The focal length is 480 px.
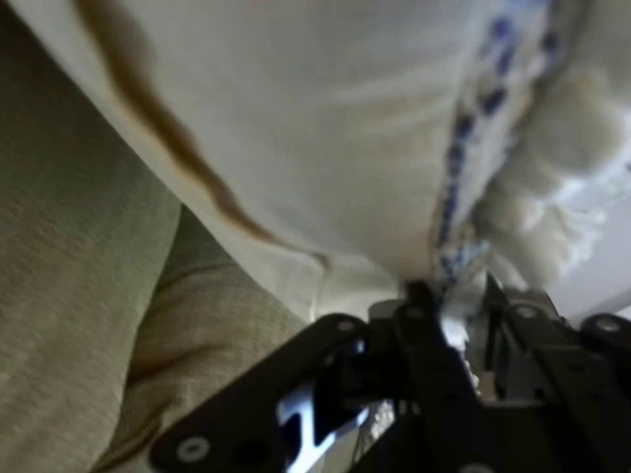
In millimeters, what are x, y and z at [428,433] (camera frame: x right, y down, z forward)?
(18, 31, 75)

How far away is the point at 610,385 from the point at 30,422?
33.2 cm

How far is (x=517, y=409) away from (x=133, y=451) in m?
0.422

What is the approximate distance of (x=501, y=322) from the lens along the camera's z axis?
0.120m

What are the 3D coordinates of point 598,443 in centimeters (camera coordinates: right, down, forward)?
(4.4, 3.2, 7.1)

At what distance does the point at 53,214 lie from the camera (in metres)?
0.311

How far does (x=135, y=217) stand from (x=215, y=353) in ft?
0.608

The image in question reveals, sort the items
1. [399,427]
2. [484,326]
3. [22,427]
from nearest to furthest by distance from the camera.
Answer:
[399,427] → [484,326] → [22,427]

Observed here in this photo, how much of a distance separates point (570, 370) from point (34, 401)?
318 mm

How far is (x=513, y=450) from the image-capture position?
0.081 meters

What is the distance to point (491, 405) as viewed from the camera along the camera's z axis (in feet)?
0.302

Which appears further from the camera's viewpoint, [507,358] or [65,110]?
[65,110]

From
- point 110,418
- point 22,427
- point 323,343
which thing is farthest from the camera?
point 110,418

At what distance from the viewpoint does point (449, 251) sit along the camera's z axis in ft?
0.494

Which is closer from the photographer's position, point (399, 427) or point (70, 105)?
point (399, 427)

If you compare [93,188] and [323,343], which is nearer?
[323,343]

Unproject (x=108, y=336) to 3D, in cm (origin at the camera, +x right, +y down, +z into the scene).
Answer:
(-14.7, 7.1, 35.5)

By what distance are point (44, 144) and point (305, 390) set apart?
0.279 m

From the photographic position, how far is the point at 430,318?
12.1 cm

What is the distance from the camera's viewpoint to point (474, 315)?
139mm

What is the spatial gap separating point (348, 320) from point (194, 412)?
0.140 feet

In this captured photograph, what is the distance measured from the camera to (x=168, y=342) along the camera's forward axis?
48.6 centimetres

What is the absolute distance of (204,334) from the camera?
1.668 ft
